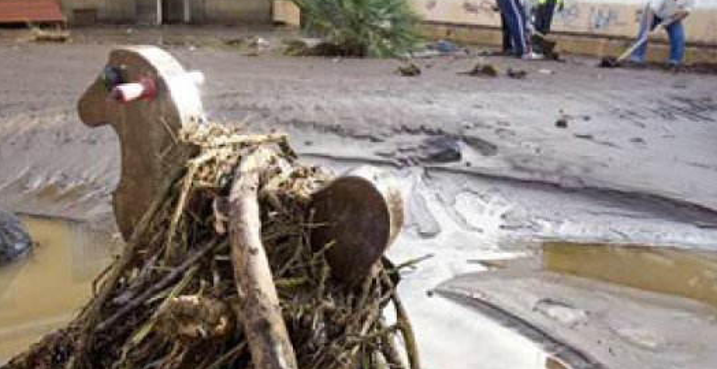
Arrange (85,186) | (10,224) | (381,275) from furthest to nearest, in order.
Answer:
(85,186)
(10,224)
(381,275)

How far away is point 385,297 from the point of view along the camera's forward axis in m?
2.21

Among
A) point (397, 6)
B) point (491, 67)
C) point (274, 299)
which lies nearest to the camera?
point (274, 299)

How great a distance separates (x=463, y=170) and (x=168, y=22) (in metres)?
14.1

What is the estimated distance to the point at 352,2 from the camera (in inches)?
482

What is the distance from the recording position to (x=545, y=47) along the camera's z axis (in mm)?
13480

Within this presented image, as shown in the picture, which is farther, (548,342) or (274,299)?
(548,342)

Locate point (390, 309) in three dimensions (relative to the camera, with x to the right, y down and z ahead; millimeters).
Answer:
(151, 588, 3752)

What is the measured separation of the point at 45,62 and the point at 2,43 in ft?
11.1

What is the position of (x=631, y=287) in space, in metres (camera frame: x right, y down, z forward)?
(1.47, 0.56, 4.34)

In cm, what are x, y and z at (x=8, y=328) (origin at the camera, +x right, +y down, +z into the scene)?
(-156, 64, 352)

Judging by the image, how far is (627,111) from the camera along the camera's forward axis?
858 centimetres

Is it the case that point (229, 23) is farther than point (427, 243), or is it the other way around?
point (229, 23)

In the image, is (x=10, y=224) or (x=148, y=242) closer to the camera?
(x=148, y=242)

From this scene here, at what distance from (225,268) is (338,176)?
39cm

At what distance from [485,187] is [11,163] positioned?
3.45 m

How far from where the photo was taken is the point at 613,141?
736cm

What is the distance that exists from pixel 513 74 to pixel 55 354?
909 centimetres

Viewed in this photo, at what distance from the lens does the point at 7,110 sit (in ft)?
21.6

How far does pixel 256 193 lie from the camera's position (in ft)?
7.14

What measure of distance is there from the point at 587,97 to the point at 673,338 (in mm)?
5819

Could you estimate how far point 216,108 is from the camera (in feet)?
23.1

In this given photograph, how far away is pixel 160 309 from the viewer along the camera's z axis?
6.38 ft
